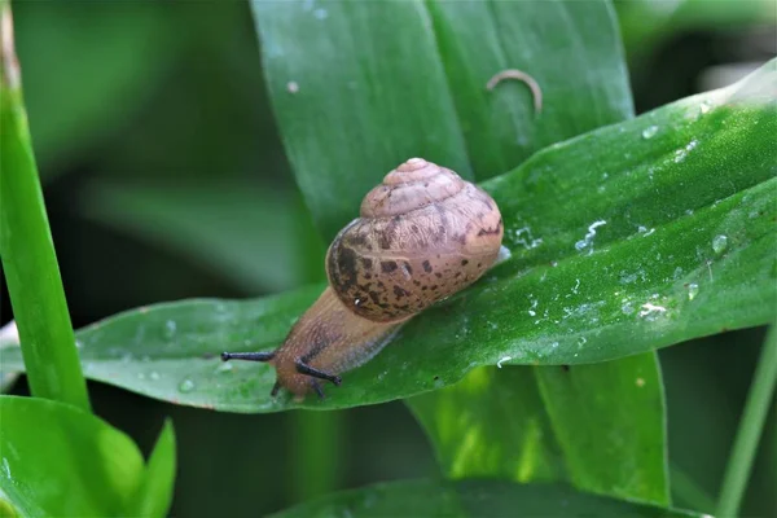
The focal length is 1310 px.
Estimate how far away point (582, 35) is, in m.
0.16
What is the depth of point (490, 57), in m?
0.16
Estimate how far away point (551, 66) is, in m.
0.16
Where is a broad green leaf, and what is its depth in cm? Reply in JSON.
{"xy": [554, 425], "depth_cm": 14.9}
